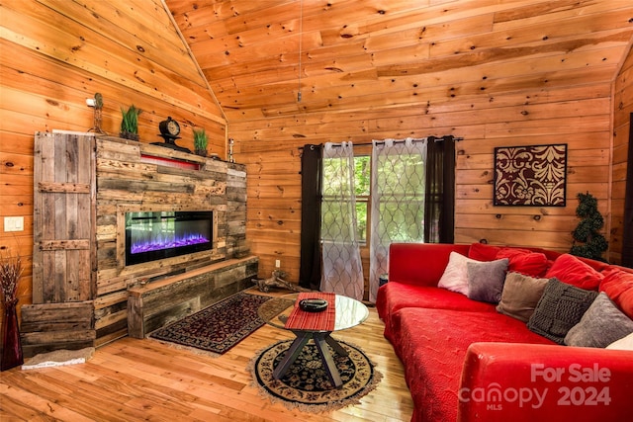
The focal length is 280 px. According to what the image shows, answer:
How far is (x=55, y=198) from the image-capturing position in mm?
2334

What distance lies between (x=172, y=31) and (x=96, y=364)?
3.57 m

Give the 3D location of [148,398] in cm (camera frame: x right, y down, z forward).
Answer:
(-107, 120, 181)

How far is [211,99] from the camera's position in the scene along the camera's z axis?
13.9ft

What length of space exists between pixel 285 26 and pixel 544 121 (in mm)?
3037

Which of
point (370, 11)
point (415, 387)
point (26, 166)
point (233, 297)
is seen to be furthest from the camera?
point (233, 297)

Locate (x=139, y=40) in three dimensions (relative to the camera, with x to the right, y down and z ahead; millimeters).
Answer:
(-1943, -1883, 3115)

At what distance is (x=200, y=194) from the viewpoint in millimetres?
3527

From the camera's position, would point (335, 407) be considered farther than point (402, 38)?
No

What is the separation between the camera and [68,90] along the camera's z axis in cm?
258

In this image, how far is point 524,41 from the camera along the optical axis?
273 centimetres

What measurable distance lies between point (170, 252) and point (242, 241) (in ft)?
4.31

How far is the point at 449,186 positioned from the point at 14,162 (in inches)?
165

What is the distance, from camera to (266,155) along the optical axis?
173 inches

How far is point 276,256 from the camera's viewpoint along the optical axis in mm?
4379

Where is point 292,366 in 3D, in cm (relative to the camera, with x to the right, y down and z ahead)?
(-19, 119, 216)

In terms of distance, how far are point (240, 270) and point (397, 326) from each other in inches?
95.7

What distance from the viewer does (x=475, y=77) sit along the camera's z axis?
10.4ft

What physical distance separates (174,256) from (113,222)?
81cm

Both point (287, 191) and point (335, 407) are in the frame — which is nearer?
point (335, 407)

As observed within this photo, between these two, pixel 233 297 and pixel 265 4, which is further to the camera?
pixel 233 297

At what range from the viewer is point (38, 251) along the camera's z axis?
2.30 metres

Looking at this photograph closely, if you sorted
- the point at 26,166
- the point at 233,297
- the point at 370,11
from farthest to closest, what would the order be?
the point at 233,297
the point at 370,11
the point at 26,166
